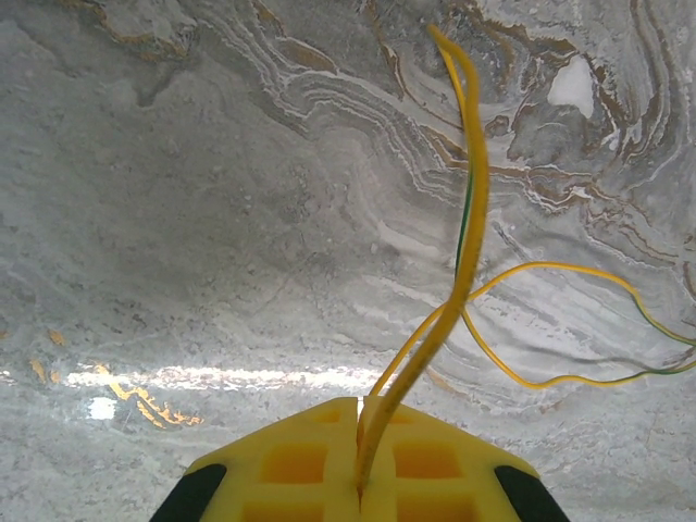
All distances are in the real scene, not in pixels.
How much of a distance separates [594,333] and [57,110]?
19.9cm

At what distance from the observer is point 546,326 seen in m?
0.168

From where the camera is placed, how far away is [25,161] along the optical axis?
0.314ft

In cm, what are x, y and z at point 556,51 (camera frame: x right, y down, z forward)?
(6.7, -6.9, 13.9)

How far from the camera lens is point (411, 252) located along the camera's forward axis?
0.451ft

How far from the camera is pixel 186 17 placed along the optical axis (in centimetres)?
10.0

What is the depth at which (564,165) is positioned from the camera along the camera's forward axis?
0.152m

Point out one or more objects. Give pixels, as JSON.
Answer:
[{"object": "yellow cable", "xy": [475, 218]}]

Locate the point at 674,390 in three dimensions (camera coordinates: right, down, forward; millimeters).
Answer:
(161, 65, 212)

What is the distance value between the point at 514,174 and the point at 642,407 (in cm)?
14.5

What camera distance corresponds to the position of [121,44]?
0.317 ft

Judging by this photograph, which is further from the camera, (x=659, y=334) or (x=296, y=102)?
(x=659, y=334)

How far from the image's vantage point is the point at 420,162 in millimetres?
131

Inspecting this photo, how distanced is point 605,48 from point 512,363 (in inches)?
4.64

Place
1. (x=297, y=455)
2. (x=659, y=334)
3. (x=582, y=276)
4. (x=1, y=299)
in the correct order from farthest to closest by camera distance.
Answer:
(x=659, y=334) → (x=582, y=276) → (x=1, y=299) → (x=297, y=455)

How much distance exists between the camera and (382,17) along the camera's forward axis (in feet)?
0.381

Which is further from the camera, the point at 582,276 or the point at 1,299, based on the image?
the point at 582,276

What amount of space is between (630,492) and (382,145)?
22.6 centimetres
